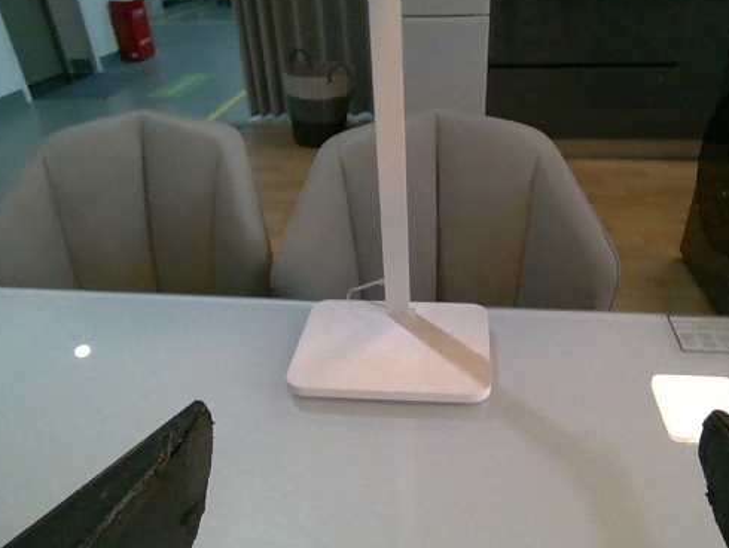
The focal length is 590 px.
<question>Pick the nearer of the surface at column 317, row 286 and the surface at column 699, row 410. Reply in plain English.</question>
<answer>The surface at column 699, row 410 is in front.</answer>
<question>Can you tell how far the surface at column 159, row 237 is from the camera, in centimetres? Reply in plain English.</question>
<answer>Around 101.2cm.</answer>
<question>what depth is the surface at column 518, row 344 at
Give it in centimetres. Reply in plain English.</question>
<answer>Somewhere near 72.7cm.</answer>
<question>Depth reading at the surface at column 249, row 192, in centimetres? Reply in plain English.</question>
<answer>The camera is 96.1cm from the surface at column 249, row 192.</answer>
